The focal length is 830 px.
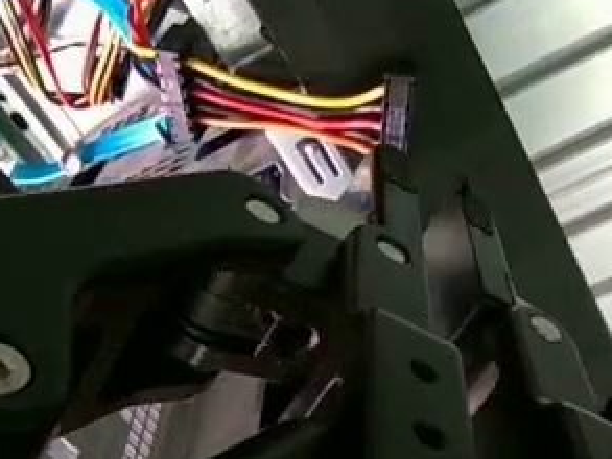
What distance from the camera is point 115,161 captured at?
0.946 ft

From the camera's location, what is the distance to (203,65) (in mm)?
173

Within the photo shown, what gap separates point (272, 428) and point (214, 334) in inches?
0.96

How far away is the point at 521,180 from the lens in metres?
0.184

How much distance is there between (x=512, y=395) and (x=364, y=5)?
0.089 meters

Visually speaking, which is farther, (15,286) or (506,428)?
(506,428)

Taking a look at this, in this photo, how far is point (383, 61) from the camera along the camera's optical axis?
0.173 meters

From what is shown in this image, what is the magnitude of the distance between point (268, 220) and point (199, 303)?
0.63 inches

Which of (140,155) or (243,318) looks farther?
(140,155)

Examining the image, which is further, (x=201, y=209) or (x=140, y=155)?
(x=140, y=155)

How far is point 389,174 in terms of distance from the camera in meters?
0.151

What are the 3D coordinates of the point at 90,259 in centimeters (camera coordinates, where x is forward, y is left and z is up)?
(9.0, 2.3, -0.3)

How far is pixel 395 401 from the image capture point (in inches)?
3.37

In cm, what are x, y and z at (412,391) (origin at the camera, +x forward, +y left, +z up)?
(8.8, -1.2, -1.8)

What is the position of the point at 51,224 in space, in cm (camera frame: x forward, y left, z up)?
(9.2, 2.8, 0.0)

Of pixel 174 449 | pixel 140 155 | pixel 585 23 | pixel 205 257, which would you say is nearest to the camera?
pixel 205 257

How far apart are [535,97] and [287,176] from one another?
7.36 inches

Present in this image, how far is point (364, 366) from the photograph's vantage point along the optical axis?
0.090 metres

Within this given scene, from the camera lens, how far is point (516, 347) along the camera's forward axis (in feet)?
0.383

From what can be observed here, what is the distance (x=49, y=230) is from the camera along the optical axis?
91mm

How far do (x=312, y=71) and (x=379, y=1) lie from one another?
20 mm

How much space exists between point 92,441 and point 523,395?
8.05 inches

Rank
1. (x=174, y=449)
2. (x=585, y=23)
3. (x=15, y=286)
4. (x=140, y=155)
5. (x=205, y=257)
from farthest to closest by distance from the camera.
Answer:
(x=585, y=23) → (x=174, y=449) → (x=140, y=155) → (x=205, y=257) → (x=15, y=286)
